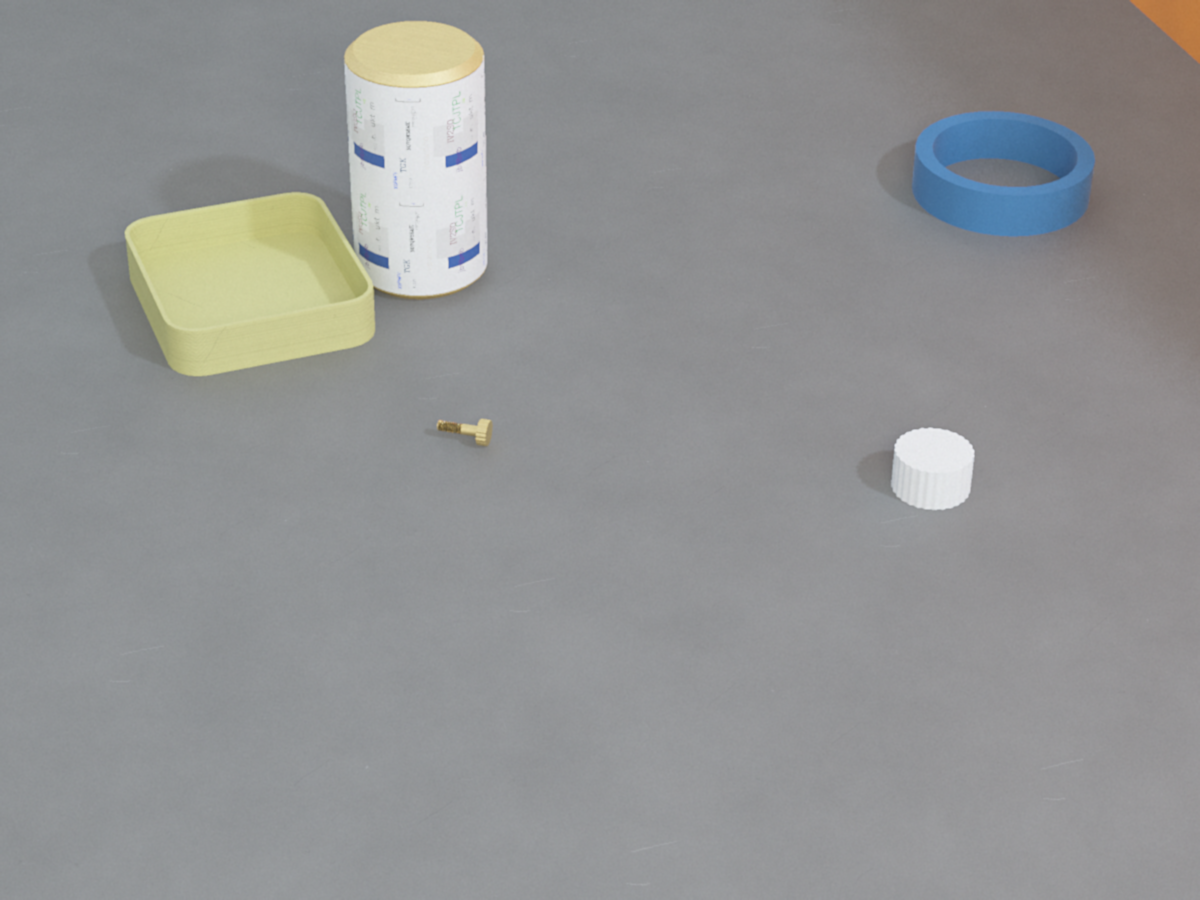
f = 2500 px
The distance between the lens and the can at (417, 158) is 4ft.
The tray at (249, 283) has a depth from the camera of 4ft.
The spot at pixel (816, 569) lies at roughly 3ft from the camera.
The actual distance between the cap at (932, 468) and the can at (417, 158) is close to 1ft.
Measured from the camera, the spot at pixel (390, 210) is 4ft away.
